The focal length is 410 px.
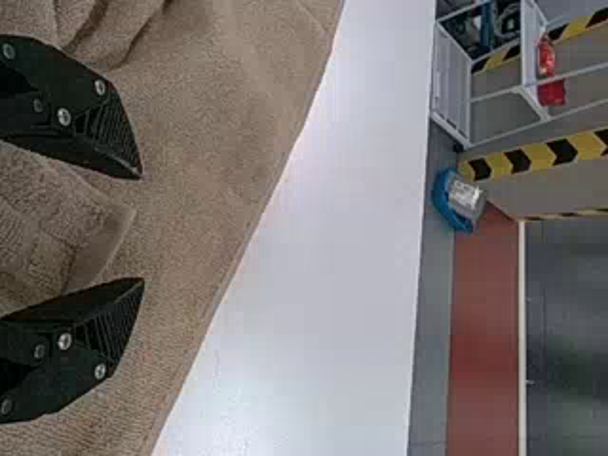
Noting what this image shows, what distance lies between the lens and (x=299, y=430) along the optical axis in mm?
306

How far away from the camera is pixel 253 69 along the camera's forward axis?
28.7 cm

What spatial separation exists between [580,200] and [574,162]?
50.1cm

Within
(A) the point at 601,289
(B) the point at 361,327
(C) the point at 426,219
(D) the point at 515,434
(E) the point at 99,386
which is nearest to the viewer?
(E) the point at 99,386

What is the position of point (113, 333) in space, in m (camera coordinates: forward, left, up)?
(0.151, 0.072, -0.040)

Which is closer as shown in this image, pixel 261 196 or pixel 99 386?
pixel 99 386

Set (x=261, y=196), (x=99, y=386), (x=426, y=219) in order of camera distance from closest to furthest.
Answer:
(x=99, y=386) → (x=261, y=196) → (x=426, y=219)

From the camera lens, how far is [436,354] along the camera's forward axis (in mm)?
1920

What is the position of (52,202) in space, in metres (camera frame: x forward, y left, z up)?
(0.184, 0.116, 0.012)

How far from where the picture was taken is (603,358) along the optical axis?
3828 millimetres

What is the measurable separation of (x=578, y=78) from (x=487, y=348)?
56.03 inches

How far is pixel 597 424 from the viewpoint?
3487mm

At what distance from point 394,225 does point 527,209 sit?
244.5cm

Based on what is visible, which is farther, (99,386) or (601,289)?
(601,289)

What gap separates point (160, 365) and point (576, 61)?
2.366 m

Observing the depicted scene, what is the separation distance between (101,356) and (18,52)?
10.4 cm

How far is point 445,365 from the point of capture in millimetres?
1972

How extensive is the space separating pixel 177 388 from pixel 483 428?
237.0 centimetres

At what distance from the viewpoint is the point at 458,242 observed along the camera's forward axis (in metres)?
2.206

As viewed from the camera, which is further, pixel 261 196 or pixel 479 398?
pixel 479 398

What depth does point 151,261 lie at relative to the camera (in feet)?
0.761

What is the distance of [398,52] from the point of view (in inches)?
18.20

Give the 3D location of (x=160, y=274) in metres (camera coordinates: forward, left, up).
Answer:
(0.235, 0.083, -0.027)
